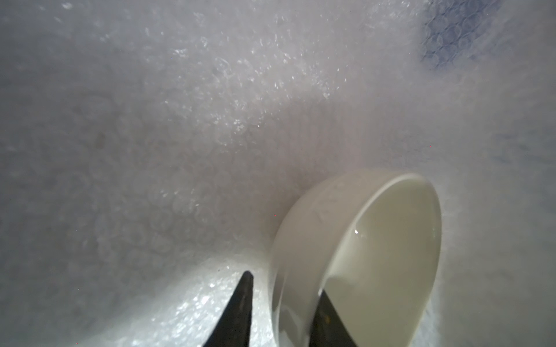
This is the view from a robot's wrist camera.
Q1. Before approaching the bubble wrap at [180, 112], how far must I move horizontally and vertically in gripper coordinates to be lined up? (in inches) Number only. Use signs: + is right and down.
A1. [-1.7, -2.8]

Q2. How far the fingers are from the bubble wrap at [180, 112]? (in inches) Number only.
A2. 3.4

